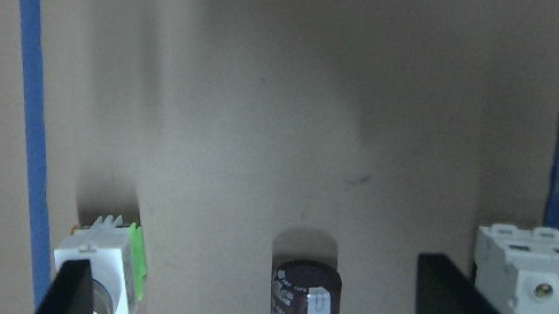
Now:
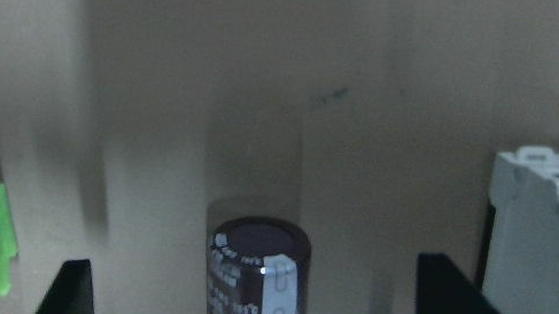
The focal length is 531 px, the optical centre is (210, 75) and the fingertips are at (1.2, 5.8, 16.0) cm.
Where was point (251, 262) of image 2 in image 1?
[300, 290]
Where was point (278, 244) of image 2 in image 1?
[319, 279]
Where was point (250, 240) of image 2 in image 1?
[300, 275]
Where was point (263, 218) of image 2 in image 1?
[310, 261]
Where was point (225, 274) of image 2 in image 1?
[283, 297]
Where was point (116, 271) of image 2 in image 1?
[210, 290]
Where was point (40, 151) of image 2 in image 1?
[165, 207]
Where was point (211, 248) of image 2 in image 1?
[275, 279]
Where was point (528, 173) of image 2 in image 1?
[493, 243]
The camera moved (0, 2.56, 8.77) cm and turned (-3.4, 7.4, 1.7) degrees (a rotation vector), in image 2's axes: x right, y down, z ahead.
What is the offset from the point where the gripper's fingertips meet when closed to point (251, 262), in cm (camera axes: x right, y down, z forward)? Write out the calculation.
In image 1: (300, 290)
Lens distortion: small
Corrected for the turn = (300, 290) rotated by (3.4, -7.4, -1.7) degrees = (235, 250)
Disparity in x = 235 - 251 = -16 px
Pixels from centre = 235 - 210 = 25 px
Depth = (focal length * move right - pixels from centre * move ahead) / disparity = (531 * 0 - 25 * 8.77) / (-16) = (0 - 219.25) / (-16) = -219.25 / (-16) = 13.7 cm
Right of the camera = (x - centre x) * depth / focal length = (251 - 210) * 13.7 / 531 = 1.1 cm
Down from the camera = (y - centre y) * depth / focal length = (262 - 75) * 13.7 / 531 = 4.8 cm
Offset = (right, down, depth) - fingertips = (1.1, 4.8, 13.7) - (1.2, 5.8, 16.0) = (-0.1, -1.0, -2.3) cm
Between the fingers? maybe
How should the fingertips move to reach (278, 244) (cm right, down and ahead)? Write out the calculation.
In image 1: (319, 279)
Lens distortion: small
Corrected for the turn = (319, 279) rotated by (3.4, -7.4, -1.7) degrees = (253, 238)
Disparity in x = 253 - 278 = -25 px
Pixels from centre = 253 - 210 = 43 px
Depth = (focal length * move right - pixels from centre * move ahead) / disparity = (531 * 0 - 43 * 8.77) / (-25) = (0 - 377.11) / (-25) = -377.11 / (-25) = 15.1 cm
Right of the camera = (x - centre x) * depth / focal length = (278 - 210) * 15.1 / 531 = 1.9 cm
Down from the camera = (y - centre y) * depth / focal length = (244 - 75) * 15.1 / 531 = 4.8 cm
Offset = (right, down, depth) - fingertips = (1.9, 4.8, 15.1) - (1.2, 5.8, 16.0) = (0.7, -1.0, -0.9) cm
Between the fingers? maybe
